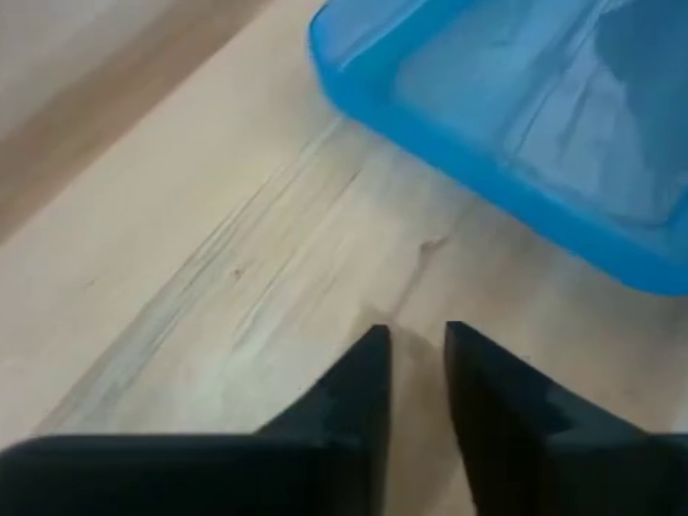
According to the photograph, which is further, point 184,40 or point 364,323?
point 184,40

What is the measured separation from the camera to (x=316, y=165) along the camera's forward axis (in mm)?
149

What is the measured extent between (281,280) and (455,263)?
50mm

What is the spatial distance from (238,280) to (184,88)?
0.244 feet

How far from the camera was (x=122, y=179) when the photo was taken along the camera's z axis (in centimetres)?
14.6

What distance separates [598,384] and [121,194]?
0.148m

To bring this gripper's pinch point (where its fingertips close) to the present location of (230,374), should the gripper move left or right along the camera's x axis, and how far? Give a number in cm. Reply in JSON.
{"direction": "left", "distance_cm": 4.6}

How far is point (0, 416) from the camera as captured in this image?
0.118 m

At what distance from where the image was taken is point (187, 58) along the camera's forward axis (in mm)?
167

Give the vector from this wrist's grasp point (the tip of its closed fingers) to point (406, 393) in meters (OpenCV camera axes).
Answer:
(-0.001, 0.015, 0.011)

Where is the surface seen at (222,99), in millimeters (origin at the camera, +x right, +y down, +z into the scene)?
(-40, -53, 159)

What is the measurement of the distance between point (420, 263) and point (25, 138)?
129mm

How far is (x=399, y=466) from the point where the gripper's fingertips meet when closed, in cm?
3.1

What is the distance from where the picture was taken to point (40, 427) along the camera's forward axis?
11.6 centimetres

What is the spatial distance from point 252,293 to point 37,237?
65mm

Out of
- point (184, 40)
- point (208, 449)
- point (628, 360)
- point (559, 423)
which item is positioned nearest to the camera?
point (208, 449)

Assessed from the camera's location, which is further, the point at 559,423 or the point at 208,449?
the point at 559,423

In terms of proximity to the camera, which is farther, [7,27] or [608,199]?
[7,27]

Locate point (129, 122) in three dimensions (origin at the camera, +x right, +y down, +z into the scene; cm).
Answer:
(-6.9, -4.4, 15.5)

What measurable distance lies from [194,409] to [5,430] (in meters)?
0.045

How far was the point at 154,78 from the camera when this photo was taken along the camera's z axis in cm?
16.3

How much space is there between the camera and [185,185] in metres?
0.145

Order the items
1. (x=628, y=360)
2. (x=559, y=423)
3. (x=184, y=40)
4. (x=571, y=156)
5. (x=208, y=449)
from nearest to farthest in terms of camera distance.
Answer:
(x=208, y=449) → (x=559, y=423) → (x=628, y=360) → (x=571, y=156) → (x=184, y=40)

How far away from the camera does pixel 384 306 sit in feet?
0.424

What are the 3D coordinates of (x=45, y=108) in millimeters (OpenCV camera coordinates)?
(-97, -49, 156)

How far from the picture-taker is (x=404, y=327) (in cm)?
12.7

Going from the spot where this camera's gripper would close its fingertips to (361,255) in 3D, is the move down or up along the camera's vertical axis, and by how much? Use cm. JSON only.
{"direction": "up", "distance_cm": 2.1}
